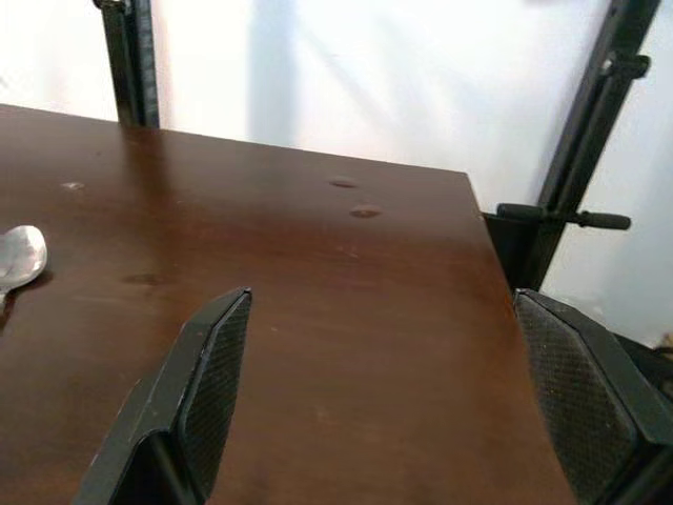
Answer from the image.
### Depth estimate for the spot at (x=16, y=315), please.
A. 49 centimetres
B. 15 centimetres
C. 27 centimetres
C.

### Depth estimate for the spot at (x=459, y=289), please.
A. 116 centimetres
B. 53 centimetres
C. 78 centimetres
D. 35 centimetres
D.

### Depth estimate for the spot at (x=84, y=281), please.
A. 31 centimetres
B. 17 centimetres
A.

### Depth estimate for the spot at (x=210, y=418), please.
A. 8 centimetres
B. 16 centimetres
A.

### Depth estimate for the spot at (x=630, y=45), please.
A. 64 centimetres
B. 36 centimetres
A.

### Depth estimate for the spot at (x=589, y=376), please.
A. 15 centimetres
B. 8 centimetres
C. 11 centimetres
B.

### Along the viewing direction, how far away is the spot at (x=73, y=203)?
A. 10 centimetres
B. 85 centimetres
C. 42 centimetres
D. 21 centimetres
C.

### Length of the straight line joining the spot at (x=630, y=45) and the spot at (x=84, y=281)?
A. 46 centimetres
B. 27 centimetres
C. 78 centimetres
C.

